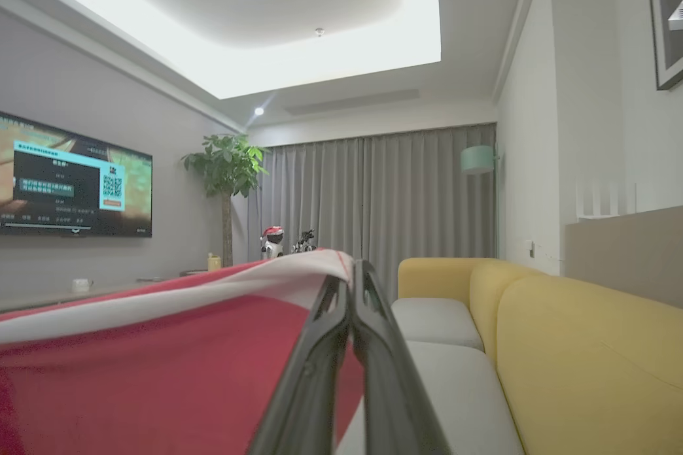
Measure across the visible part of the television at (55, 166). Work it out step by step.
True span ≈ 70.9 cm
Edges: (54, 235), (56, 128)
Span in the image = √((56 - 54)² + (235 - 128)²) = 107 px
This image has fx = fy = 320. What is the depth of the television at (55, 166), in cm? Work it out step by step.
Distance from the camera = focal length × true span / span in the image = 320 × 70.9 / 107 = 212.0 cm
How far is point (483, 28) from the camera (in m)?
2.355
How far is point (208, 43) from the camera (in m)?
2.581
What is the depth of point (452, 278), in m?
2.642
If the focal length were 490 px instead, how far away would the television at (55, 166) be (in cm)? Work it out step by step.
Distance from the camera = focal length × true span / span in the image = 490 × 70.9 / 107 = 324.7 cm
